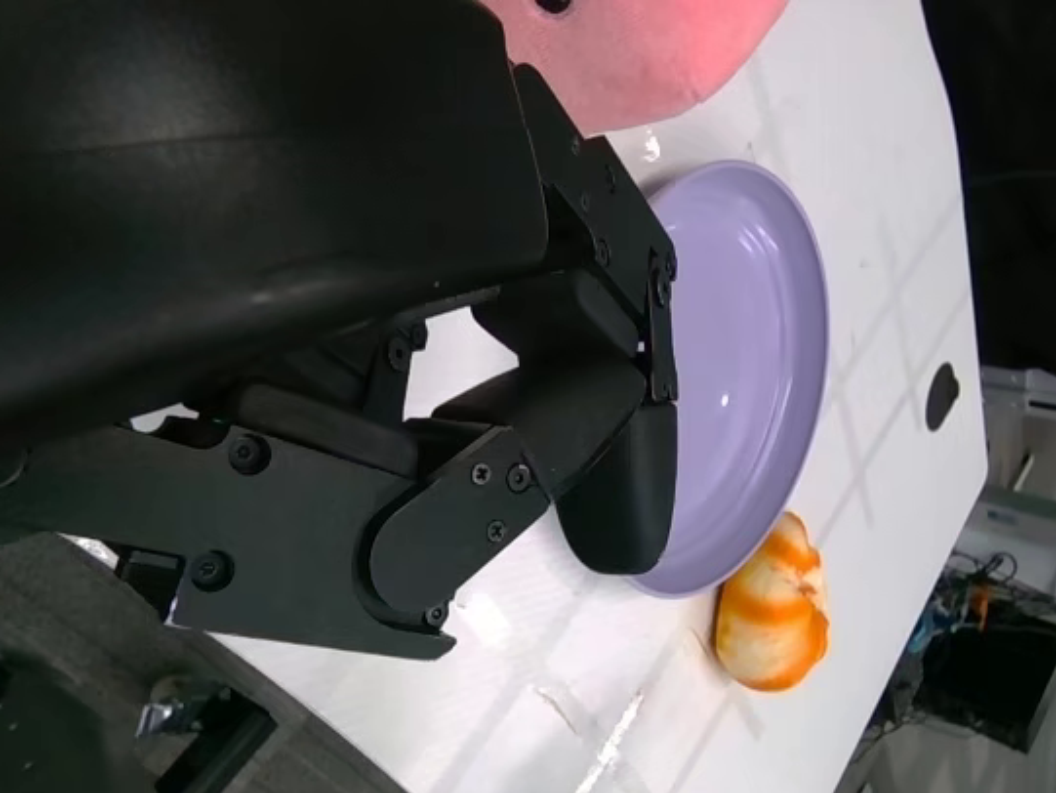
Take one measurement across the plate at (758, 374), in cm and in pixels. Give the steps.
Actual span ≈ 20.5 cm
Edges: (726, 577), (743, 160)
Span in pixels = √((743 - 726)² + (577 - 160)²) = 417 px
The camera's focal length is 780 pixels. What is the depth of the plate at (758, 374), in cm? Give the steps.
Distance from the camera = focal length · actual span / span in pixels = 780 · 20.5 / 417 = 38.3 cm
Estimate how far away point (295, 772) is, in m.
1.115
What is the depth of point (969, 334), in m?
0.679
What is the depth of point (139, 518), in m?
0.075
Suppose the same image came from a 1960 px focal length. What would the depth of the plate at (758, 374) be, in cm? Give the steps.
Distance from the camera = focal length · actual span / span in pixels = 1960 · 20.5 / 417 = 96.4 cm
